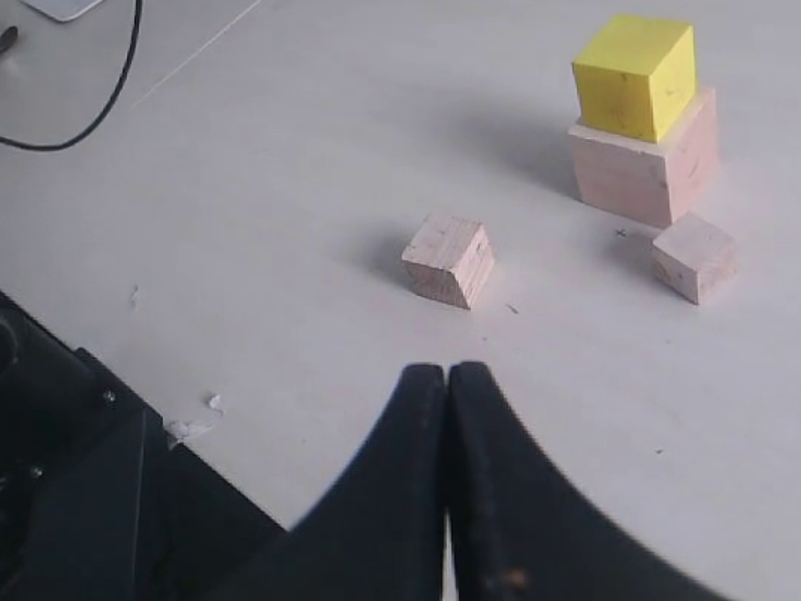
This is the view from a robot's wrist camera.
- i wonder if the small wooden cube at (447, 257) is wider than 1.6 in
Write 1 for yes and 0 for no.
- 1
